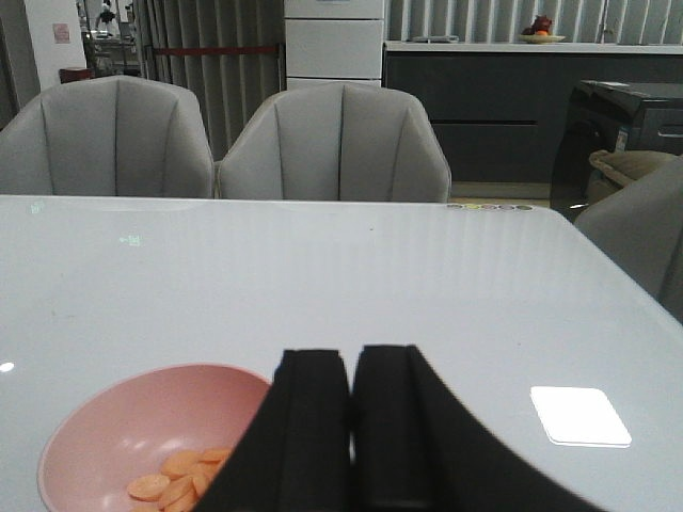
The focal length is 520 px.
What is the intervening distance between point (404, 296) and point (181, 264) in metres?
0.28

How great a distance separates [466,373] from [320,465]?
1.301ft

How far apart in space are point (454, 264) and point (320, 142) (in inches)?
23.32

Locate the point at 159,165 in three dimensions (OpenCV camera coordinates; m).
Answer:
(-0.390, -0.170, 1.149)

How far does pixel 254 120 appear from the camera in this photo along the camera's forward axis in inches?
44.65

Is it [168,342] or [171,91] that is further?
[171,91]

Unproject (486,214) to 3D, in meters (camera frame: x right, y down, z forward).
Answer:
(0.233, -0.045, 0.830)

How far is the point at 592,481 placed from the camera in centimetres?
34.4

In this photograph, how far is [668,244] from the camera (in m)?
0.74

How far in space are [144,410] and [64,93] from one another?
101.8cm

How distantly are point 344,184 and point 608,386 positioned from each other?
810 mm

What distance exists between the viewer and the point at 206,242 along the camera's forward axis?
0.71m

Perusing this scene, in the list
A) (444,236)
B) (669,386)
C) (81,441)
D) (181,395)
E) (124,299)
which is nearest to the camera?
(81,441)

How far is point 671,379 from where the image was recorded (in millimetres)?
447

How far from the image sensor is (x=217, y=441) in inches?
14.04

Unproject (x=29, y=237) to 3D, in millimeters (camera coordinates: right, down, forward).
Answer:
(-425, -9, 729)

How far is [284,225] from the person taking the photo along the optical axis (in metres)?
0.78

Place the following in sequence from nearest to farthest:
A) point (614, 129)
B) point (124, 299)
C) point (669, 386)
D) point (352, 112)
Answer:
1. point (669, 386)
2. point (124, 299)
3. point (352, 112)
4. point (614, 129)

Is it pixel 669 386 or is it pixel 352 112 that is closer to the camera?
pixel 669 386

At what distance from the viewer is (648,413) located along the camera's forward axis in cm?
40.6

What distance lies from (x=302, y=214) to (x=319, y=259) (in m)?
0.17

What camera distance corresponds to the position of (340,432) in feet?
0.28

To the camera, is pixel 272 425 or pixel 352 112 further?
pixel 352 112
